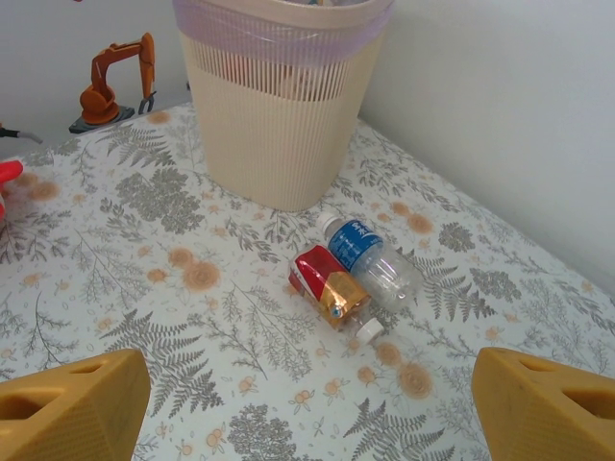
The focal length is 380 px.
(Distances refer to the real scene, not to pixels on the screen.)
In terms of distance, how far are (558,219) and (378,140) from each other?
0.34 metres

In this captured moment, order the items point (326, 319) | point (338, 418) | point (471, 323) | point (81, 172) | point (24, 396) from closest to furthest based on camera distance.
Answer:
point (24, 396) < point (338, 418) < point (326, 319) < point (471, 323) < point (81, 172)

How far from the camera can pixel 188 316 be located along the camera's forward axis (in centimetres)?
45.4

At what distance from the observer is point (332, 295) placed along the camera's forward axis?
434 millimetres

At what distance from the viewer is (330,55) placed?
15.35 inches

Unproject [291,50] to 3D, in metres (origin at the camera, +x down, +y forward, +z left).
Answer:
(-0.181, 0.380, 0.017)

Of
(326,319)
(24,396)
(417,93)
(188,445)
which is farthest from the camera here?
(417,93)

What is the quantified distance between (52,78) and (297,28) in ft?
1.66

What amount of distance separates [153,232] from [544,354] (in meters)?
0.54

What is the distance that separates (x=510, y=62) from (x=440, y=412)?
50.4cm

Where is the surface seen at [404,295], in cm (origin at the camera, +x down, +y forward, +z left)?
(7.9, 45.7, -11.5)

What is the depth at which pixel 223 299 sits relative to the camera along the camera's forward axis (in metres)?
0.47

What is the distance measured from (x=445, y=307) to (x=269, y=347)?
0.784 feet

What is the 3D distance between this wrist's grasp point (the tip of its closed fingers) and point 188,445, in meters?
0.35

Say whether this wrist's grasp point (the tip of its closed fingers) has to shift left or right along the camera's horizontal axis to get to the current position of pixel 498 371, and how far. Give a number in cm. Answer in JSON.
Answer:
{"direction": "right", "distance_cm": 4.1}

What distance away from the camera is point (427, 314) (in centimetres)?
49.4

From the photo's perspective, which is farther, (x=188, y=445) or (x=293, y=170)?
(x=293, y=170)

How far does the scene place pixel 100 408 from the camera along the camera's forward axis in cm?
7.4

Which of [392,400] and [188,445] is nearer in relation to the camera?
[188,445]

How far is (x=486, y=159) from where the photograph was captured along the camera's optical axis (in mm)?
661

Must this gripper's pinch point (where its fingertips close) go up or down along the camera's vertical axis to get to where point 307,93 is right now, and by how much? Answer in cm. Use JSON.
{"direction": "up", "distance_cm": 18.7}

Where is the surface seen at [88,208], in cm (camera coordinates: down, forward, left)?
(-3.0, 54.3, 31.7)

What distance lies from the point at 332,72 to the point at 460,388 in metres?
0.39

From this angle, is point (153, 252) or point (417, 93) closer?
point (153, 252)

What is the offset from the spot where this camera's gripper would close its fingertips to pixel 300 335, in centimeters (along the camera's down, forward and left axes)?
(9.3, 36.1, 1.0)

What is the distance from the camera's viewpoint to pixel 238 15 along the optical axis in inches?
14.53

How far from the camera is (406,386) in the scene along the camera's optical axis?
43.0cm
